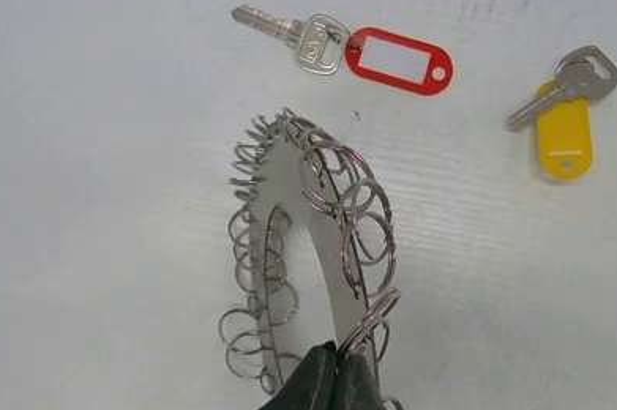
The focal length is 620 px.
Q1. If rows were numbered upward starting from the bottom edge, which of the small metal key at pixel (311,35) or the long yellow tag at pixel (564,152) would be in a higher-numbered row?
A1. The small metal key

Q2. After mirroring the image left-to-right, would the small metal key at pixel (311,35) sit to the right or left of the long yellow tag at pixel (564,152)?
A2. Right

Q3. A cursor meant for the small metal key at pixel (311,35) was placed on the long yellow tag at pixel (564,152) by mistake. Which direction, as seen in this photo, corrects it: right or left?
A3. Left

